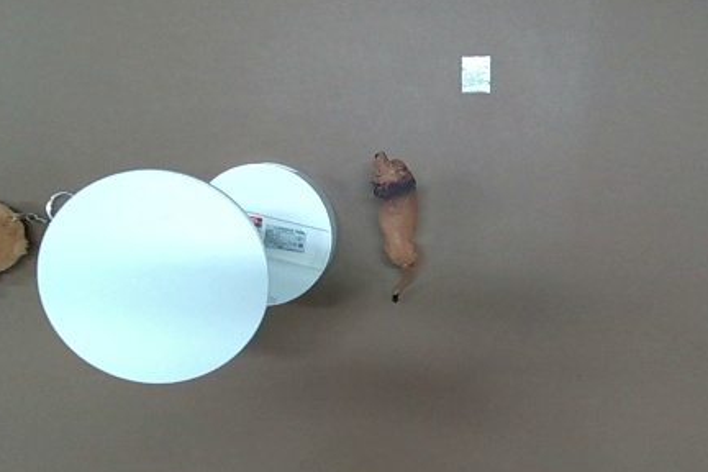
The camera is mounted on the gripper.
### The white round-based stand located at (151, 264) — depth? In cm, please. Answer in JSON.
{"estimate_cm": 33.3}

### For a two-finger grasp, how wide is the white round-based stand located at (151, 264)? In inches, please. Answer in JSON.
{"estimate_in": 4.7}

